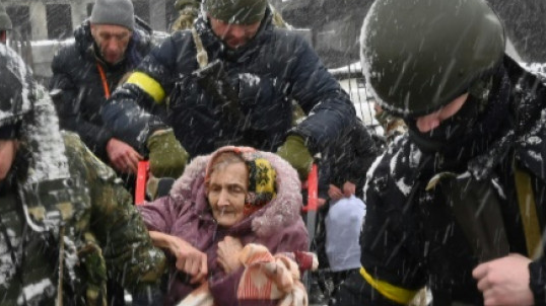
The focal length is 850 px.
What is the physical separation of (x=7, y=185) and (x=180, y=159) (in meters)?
1.61

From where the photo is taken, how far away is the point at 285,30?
4668 millimetres

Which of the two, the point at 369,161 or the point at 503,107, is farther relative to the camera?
the point at 369,161

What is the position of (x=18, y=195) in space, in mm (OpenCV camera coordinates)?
(-803, 132, 2638)

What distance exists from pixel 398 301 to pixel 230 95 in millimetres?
2036

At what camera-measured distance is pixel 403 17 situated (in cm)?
232

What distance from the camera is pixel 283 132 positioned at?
15.8 ft

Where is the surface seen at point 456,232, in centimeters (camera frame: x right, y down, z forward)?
(54, 23, 251)

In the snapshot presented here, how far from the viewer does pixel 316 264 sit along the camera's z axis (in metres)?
4.00

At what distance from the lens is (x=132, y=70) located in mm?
5575

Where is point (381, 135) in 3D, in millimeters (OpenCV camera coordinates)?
(1098, -178, 8748)

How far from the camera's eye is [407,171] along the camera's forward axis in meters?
2.64

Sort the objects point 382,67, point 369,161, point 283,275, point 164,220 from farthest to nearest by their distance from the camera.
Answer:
point 369,161 → point 164,220 → point 283,275 → point 382,67

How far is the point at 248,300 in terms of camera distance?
11.5ft

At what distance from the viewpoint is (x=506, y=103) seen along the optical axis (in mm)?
2355

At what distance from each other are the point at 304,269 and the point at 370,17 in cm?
179

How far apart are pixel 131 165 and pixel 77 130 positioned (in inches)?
34.4

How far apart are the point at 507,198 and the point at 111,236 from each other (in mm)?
1391

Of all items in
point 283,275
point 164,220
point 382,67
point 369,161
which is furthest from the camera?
point 369,161

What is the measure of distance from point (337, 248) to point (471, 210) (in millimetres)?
4393

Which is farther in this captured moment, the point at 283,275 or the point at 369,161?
the point at 369,161

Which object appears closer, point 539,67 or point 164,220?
point 539,67

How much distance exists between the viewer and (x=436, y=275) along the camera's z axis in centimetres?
262
